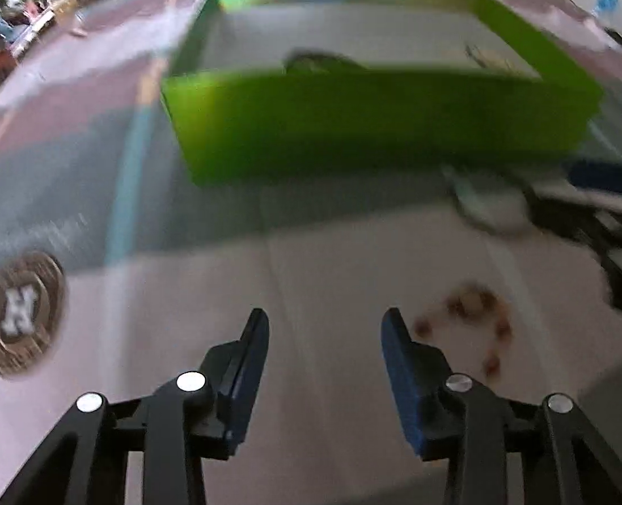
1. Find the distance between the spot at (422, 38) and the camera.
Seen from the camera, the spot at (422, 38) lies at a depth of 29.7 cm.
2. Tell me the distance from the camera to the spot at (166, 83).
The distance from the camera to the spot at (166, 83) is 13.8 cm.
3. distance from the spot at (359, 90) to the spot at (166, 83)?
A string stretched from the spot at (359, 90) to the spot at (166, 83) would measure 9.1 cm.
4. Could you check which is nearer to the camera, the spot at (359, 90) or the spot at (397, 23)?
In this photo, of the spot at (359, 90) and the spot at (397, 23), the one closer to the camera is the spot at (359, 90).
5. How far off is the spot at (305, 500) from whoever took this picture?
The distance from the camera to the spot at (305, 500) is 11.4 cm.
